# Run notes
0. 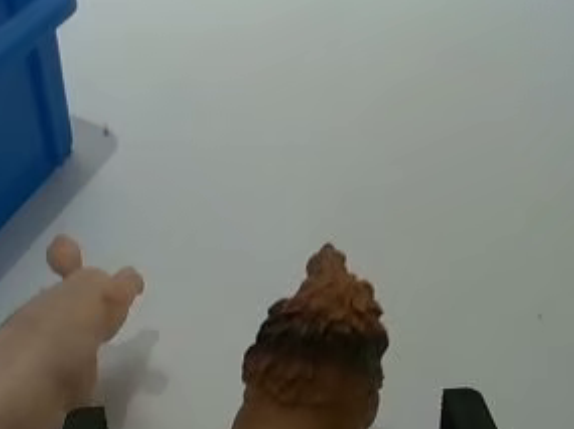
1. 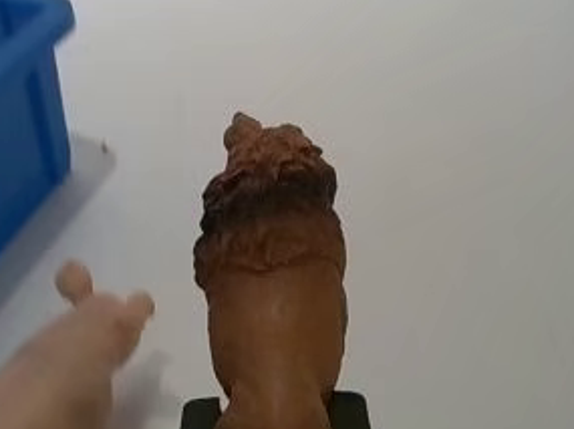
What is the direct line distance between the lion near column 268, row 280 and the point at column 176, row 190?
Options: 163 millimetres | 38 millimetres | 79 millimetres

163 millimetres

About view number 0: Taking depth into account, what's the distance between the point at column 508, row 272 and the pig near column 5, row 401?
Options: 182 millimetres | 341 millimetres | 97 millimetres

182 millimetres

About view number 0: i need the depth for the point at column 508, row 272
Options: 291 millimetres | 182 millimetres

291 millimetres

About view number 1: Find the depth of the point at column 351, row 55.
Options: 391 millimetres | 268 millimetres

391 millimetres

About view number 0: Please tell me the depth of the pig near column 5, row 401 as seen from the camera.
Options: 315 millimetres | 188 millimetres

188 millimetres

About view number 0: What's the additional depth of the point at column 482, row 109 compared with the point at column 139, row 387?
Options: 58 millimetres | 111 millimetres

111 millimetres

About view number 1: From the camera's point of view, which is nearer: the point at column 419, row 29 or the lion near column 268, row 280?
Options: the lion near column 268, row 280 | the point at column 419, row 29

the lion near column 268, row 280

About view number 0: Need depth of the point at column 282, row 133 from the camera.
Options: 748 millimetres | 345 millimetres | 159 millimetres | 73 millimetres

345 millimetres

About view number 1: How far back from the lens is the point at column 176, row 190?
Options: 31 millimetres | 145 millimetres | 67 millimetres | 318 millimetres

318 millimetres

